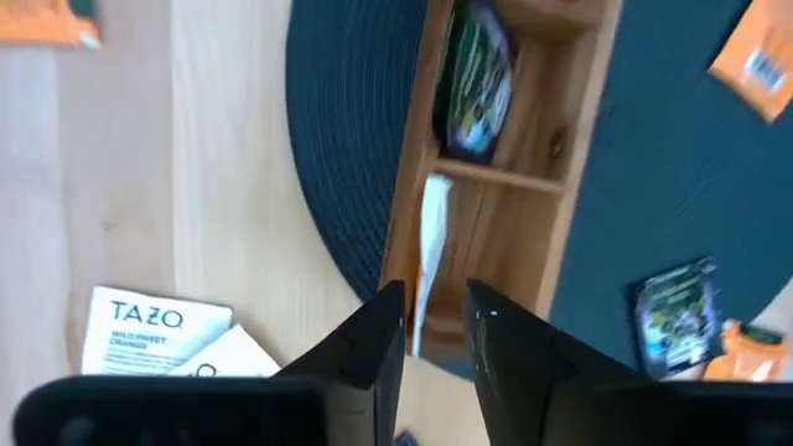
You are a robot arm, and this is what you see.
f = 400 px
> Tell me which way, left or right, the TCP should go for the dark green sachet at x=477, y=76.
Right
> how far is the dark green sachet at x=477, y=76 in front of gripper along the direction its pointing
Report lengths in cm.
Approx. 9.2 cm
